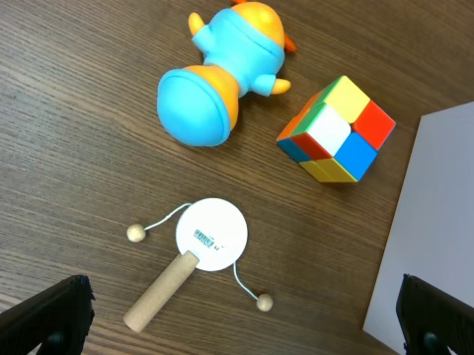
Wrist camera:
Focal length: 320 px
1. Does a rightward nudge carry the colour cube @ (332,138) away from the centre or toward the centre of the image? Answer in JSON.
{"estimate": "away from the centre"}
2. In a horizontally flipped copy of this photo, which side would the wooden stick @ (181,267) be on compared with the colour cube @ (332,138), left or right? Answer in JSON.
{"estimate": "right"}
